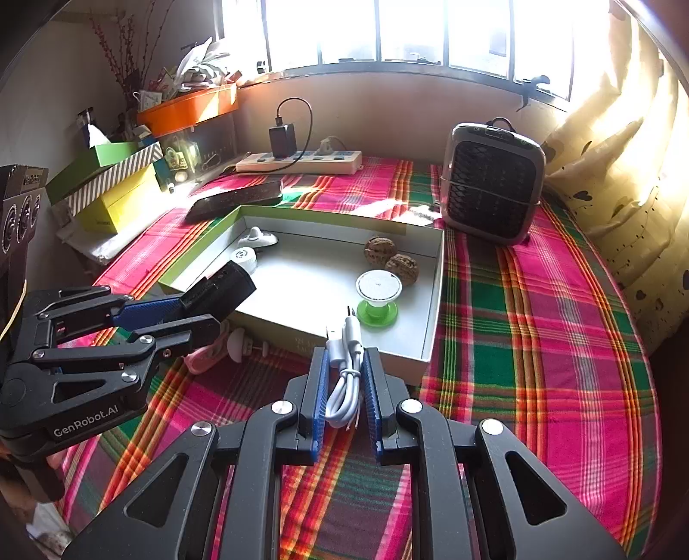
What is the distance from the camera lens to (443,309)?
0.215 meters

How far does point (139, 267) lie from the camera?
28.8 cm

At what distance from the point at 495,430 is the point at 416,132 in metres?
0.562

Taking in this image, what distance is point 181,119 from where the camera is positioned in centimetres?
41.1

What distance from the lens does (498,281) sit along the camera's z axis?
236mm

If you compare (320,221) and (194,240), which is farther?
(194,240)

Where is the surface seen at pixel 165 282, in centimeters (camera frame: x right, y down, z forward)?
(-16.9, -0.6, 21.2)

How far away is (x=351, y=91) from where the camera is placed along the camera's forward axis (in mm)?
457

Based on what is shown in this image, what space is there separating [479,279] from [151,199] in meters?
0.610

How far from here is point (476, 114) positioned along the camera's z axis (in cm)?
39.3

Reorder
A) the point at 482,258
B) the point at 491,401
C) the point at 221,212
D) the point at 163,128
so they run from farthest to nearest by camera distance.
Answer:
1. the point at 163,128
2. the point at 221,212
3. the point at 482,258
4. the point at 491,401

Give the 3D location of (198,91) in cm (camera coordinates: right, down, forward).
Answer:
(-30.9, -42.2, 38.8)

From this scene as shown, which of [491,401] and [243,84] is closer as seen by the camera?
[491,401]

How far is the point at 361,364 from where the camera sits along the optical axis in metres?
0.117

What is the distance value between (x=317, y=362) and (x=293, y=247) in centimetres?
19.7

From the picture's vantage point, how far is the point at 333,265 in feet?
0.847

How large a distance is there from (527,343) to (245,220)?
0.334 m

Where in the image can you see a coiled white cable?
[347,366]
